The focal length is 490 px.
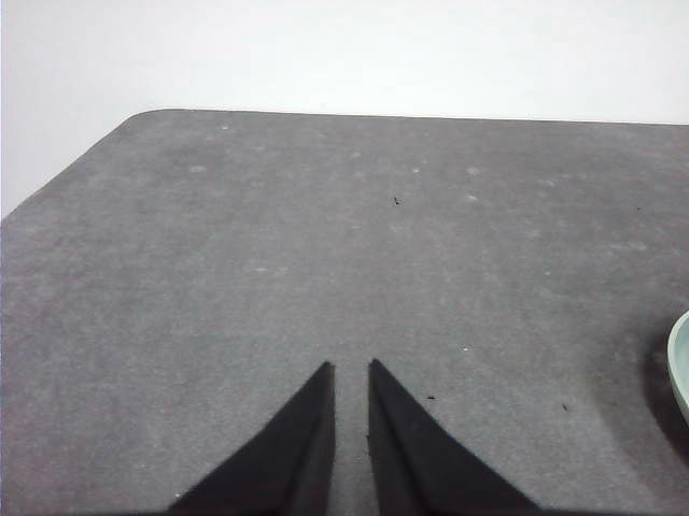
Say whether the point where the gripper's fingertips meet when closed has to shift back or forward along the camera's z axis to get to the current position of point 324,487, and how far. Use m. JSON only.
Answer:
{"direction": "back", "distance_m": 0.019}

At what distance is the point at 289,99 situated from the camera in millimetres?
696

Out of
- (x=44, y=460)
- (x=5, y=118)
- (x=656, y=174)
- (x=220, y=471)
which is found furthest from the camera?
(x=5, y=118)

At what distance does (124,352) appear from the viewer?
0.293m

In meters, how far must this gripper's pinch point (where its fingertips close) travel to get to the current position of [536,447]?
0.166

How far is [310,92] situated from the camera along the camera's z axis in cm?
69.2

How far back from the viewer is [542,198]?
493mm

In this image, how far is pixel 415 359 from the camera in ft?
0.969

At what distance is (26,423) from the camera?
249 millimetres

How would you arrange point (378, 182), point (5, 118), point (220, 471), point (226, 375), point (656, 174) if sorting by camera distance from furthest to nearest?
point (5, 118), point (656, 174), point (378, 182), point (226, 375), point (220, 471)

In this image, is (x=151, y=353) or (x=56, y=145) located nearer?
(x=151, y=353)

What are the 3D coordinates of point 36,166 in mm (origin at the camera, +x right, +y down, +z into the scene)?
(-474, -139, 736)

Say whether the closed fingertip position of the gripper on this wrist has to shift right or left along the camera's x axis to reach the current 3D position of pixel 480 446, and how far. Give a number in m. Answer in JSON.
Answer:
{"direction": "right", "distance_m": 0.063}

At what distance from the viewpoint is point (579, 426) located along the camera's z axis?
0.257 m

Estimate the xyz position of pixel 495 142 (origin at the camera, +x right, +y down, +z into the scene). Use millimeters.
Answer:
(184, -150, 631)

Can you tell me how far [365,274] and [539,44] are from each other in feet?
1.594

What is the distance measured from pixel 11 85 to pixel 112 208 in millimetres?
389

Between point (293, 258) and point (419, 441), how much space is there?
30.9 centimetres

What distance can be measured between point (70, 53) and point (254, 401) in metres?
0.619

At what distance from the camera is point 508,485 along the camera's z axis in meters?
0.072

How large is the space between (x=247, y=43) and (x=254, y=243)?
0.379 metres

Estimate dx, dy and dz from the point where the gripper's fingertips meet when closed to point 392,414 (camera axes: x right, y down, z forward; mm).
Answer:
(7, 0, -31)

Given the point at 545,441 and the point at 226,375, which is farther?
the point at 226,375

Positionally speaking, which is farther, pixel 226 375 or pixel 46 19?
pixel 46 19

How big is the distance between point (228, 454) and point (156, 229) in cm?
24.2

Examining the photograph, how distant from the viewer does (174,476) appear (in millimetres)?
227

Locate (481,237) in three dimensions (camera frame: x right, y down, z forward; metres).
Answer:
(0.112, -0.019, 0.425)
